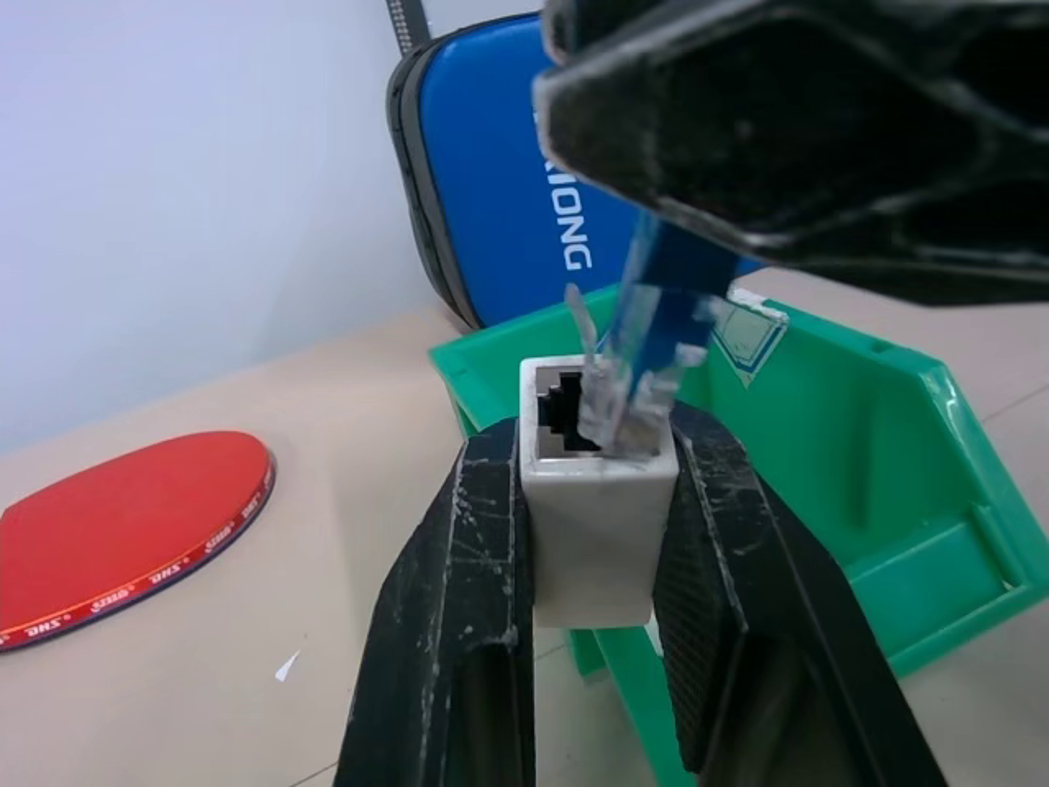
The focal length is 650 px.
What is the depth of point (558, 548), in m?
0.077
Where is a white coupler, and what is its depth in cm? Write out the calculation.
Position in the image: (599, 525)
Edge pixels: (523, 491), (672, 491)
Span in the image = 672 - 523 = 149 px
True span ≈ 1.6 cm
Depth = focal length × true span / span in the image = 650 × 1.6 / 149 = 7.0 cm
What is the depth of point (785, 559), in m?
0.060
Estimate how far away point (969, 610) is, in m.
0.155
